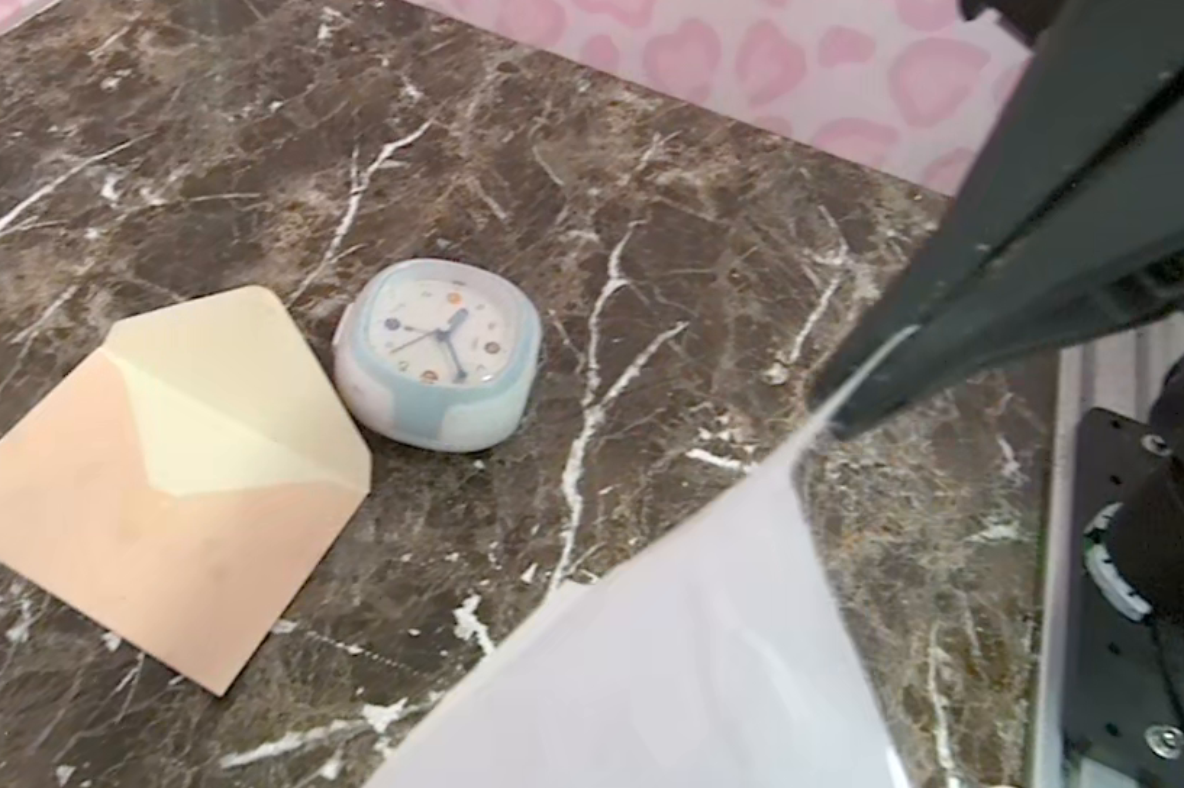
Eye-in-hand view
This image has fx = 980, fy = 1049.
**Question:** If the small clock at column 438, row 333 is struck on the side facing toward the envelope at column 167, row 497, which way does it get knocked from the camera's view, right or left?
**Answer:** right

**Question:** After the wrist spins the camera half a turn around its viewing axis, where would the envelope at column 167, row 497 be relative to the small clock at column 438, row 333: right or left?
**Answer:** right

